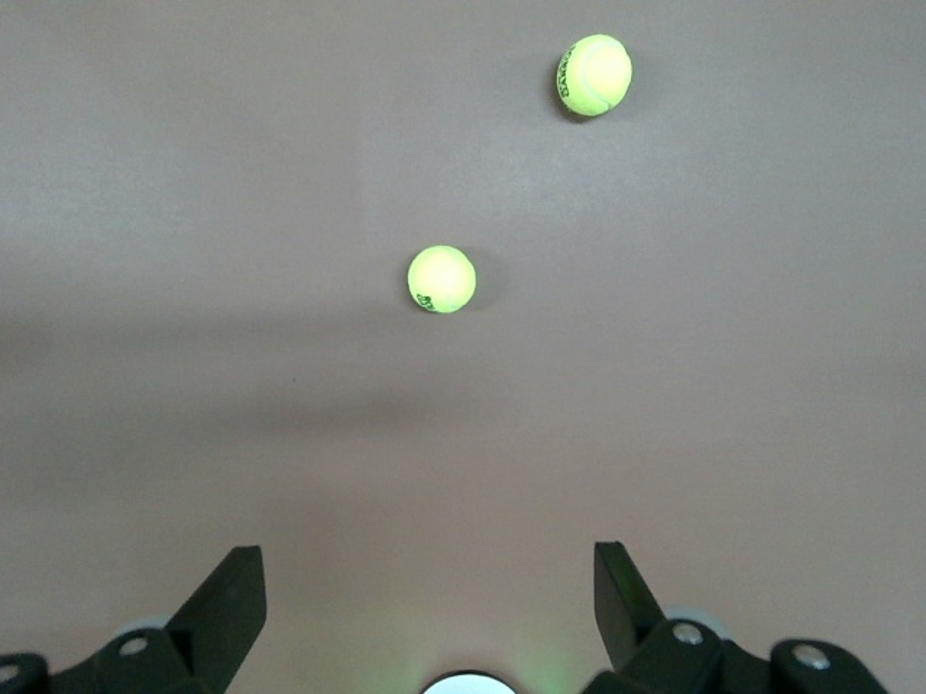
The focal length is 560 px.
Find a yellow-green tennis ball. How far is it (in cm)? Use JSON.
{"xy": [596, 71], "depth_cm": 50.0}
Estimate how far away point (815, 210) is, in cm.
57.9
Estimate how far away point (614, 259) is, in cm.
59.1
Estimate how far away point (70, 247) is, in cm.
58.8
